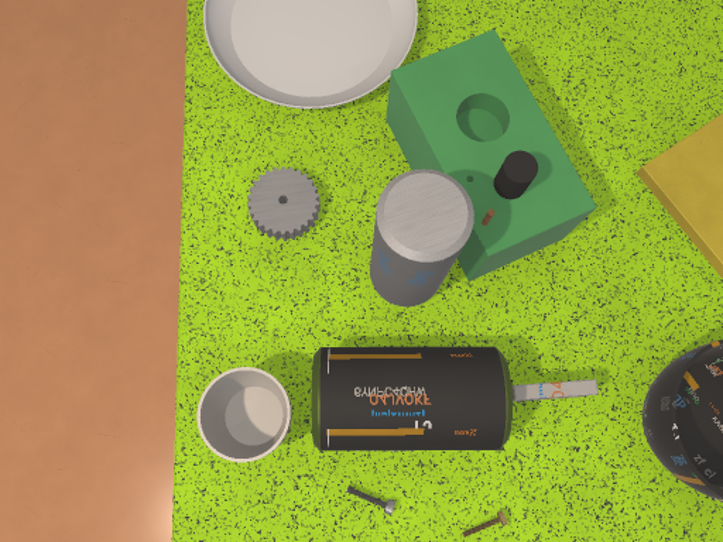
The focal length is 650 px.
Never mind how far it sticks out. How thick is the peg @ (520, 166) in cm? 2 centimeters
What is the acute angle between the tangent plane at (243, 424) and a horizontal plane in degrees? 0°
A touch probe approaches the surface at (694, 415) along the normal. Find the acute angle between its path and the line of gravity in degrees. 0°
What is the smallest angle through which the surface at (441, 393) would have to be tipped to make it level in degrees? 2°
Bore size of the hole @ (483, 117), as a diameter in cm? 4 centimeters
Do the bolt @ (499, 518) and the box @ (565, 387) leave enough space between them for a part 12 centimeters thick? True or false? False
